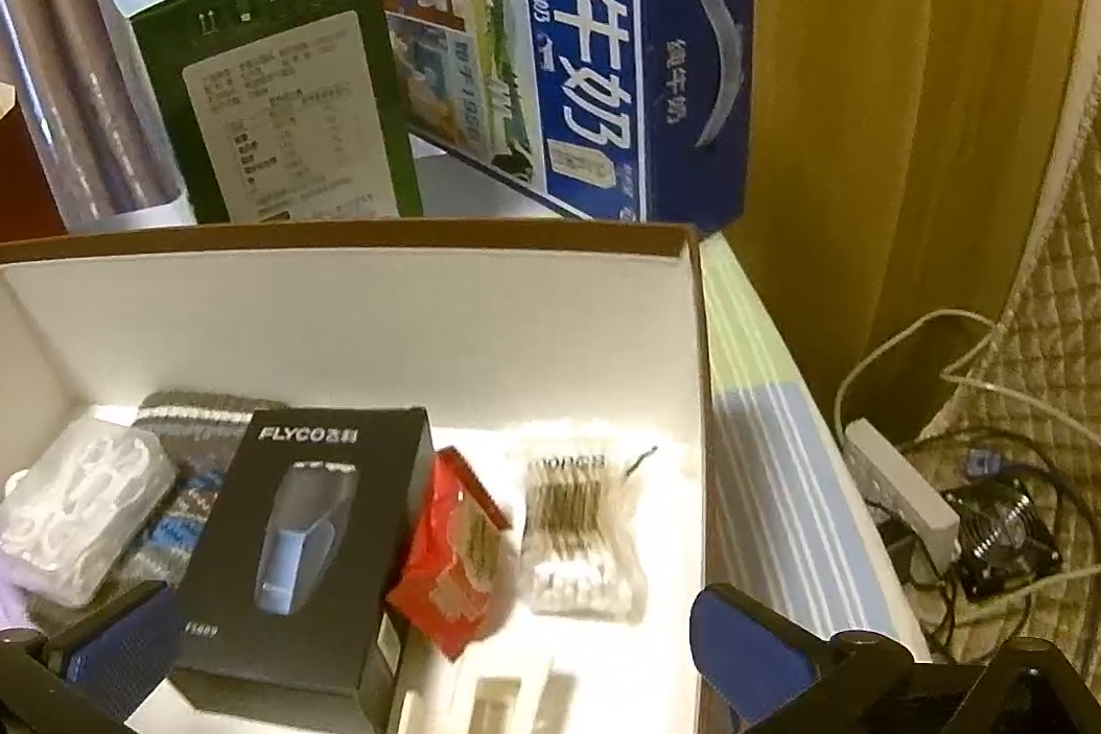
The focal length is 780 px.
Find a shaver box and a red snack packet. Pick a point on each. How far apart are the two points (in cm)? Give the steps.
Shaver box: pixel (289, 629), depth ≈ 25.6 cm
Red snack packet: pixel (451, 567), depth ≈ 26.6 cm
Difference in the image plane ≈ 5.9 cm
Depth difference = 26.6 − 25.6 = 1.0 cm
Distance = √(difference in the image plane² + depth difference²) = √(5.9² + 1.0²) = 6.0 cm
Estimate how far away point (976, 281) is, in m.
0.70
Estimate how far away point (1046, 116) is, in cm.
55.8
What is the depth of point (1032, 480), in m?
0.60
